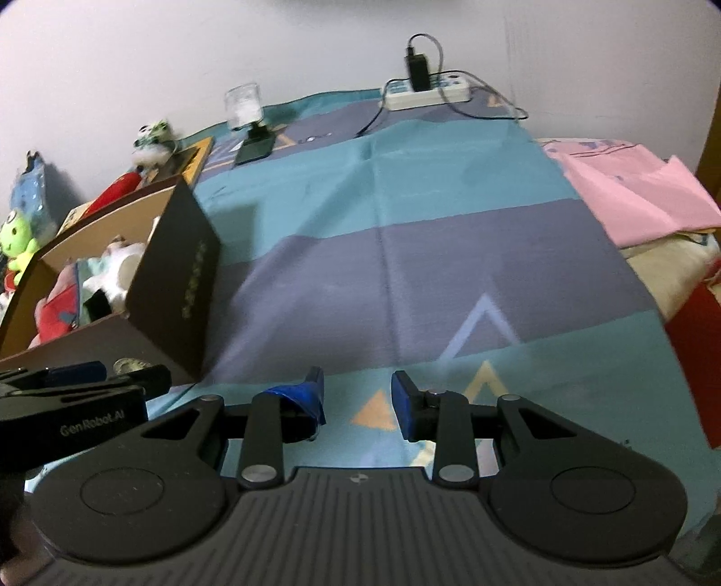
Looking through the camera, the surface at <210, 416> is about 75 millimeters away.
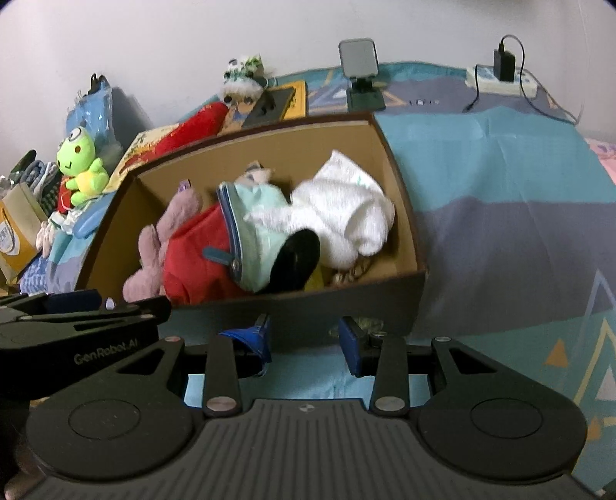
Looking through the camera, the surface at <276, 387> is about 238 millimeters away.
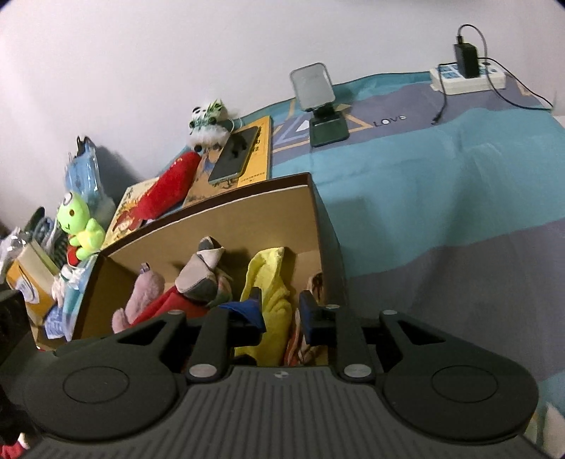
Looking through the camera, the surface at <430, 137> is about 337 millimeters away.
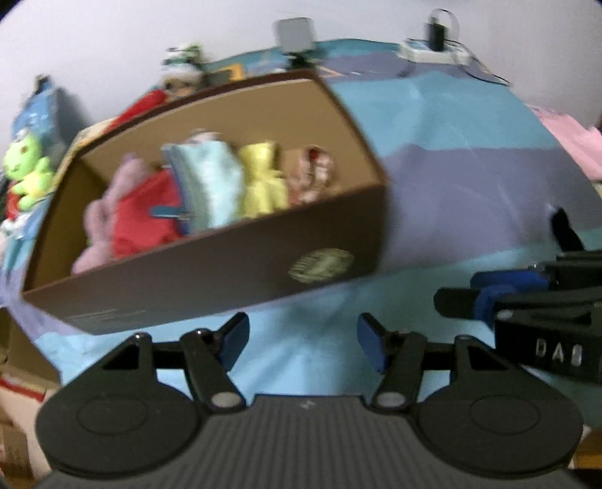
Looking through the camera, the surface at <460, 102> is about 387 millimeters away.
